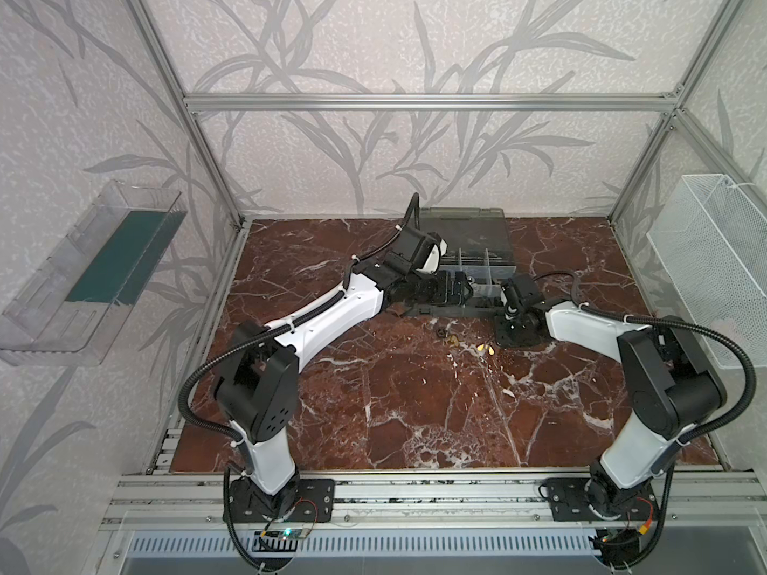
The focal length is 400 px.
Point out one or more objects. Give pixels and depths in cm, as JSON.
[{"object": "aluminium back crossbar", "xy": [658, 102], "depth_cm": 96.6}, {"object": "aluminium frame post", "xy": [640, 169], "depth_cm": 111.6}]
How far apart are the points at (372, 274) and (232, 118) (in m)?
0.673
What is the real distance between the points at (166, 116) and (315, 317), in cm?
72.5
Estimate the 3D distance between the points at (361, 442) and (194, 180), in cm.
78.8
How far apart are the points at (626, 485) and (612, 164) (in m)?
0.844
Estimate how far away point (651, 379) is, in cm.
48.2
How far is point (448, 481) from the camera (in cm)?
78.8
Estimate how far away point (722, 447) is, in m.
0.862
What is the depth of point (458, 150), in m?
1.111
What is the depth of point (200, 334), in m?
1.036
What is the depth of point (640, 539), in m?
0.717
